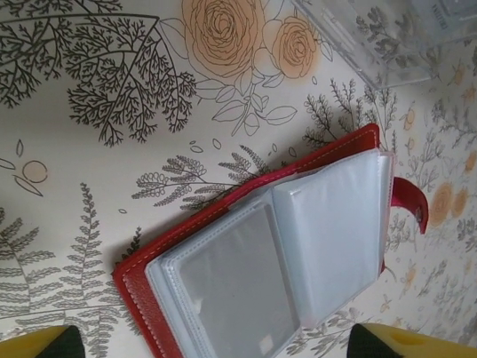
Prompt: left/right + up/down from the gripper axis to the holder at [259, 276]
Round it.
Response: 2 cm to the right and 3 cm down.

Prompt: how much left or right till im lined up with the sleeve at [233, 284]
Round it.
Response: 1 cm to the right.

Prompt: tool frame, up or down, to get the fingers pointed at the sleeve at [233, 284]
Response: Down.

